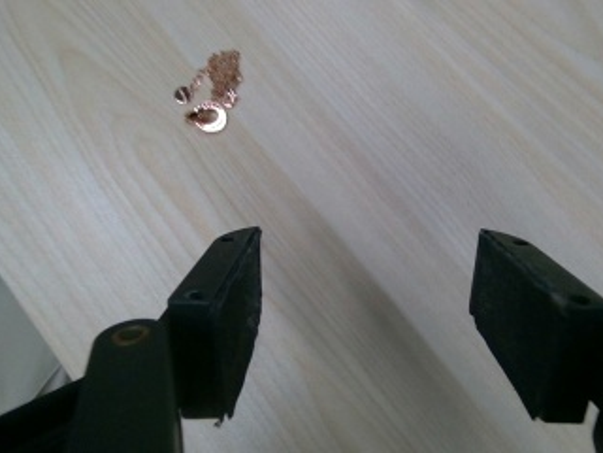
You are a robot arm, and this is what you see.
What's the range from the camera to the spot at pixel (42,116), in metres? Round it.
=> 0.17 m
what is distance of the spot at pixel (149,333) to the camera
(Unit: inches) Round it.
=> 3 in
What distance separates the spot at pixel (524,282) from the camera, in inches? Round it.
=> 3 in
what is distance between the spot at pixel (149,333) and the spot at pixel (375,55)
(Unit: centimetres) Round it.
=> 14 cm
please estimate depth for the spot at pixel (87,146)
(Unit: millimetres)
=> 164 mm
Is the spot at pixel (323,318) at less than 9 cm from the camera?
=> No
